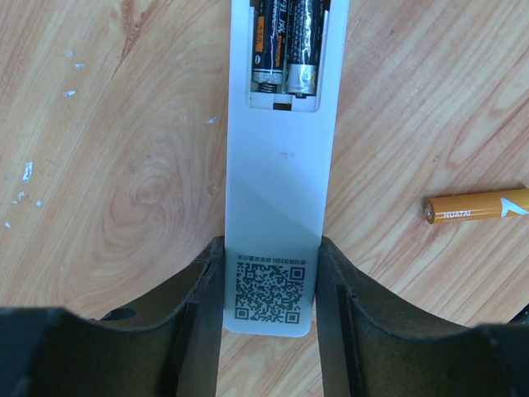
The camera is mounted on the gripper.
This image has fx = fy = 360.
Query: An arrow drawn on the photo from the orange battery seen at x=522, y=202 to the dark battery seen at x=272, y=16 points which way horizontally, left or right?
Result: left
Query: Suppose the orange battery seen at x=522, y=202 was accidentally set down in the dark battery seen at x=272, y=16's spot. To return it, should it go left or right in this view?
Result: right
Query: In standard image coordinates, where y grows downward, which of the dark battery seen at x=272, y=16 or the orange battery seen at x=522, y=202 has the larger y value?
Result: the orange battery
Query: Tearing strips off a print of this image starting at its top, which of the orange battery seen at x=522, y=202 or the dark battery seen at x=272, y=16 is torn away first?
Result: the dark battery
